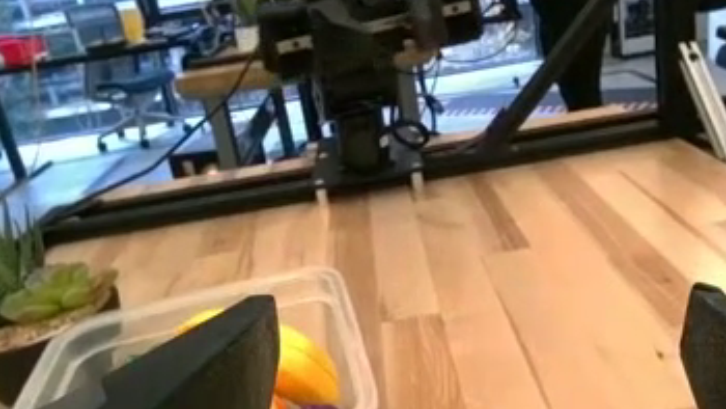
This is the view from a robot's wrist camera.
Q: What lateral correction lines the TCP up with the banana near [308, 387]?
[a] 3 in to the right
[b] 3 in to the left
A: [b]
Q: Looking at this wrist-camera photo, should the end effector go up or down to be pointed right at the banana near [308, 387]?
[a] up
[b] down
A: [b]
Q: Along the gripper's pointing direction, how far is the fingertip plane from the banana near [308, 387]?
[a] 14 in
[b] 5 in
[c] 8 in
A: [c]
